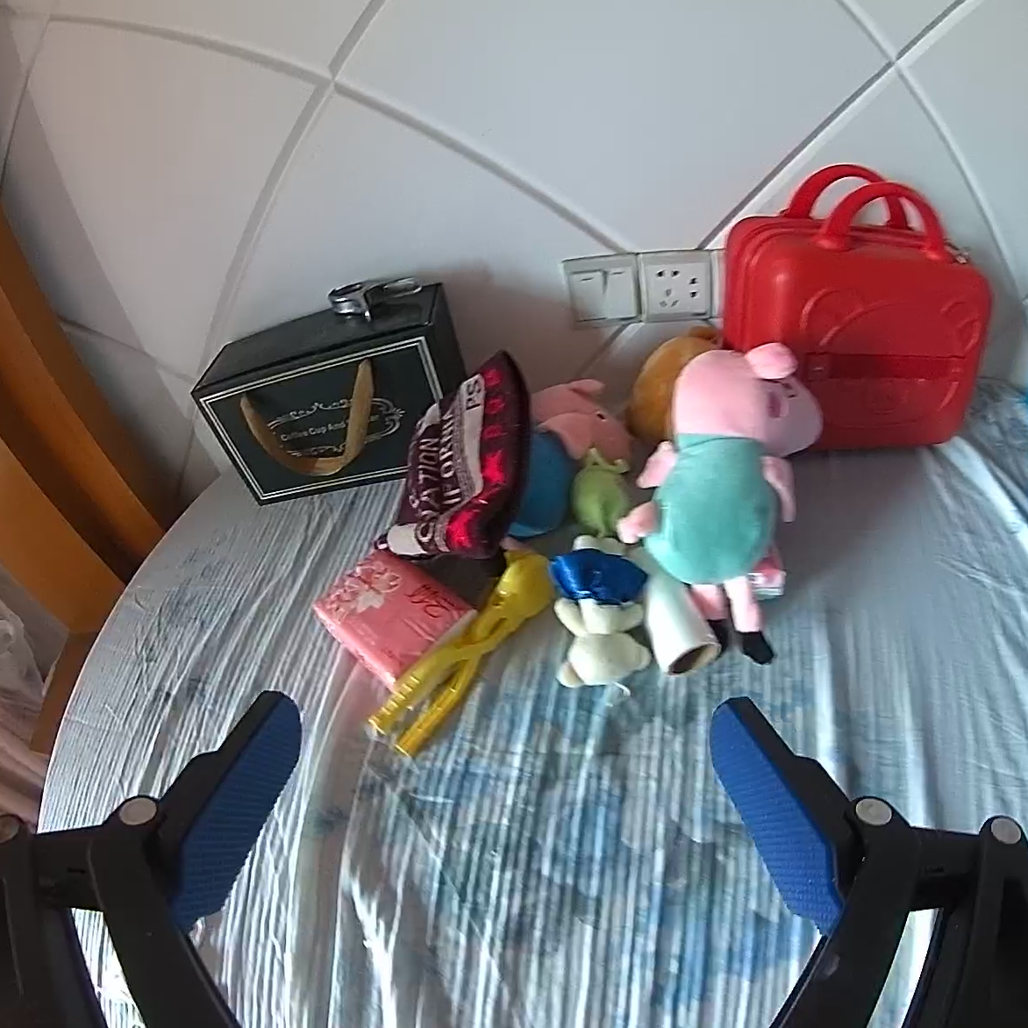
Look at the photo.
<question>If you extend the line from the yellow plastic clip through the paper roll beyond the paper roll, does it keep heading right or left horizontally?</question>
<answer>right</answer>
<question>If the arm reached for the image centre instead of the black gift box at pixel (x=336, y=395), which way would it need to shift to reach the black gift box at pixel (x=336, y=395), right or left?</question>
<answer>left</answer>
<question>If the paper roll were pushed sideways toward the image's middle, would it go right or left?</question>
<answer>left</answer>
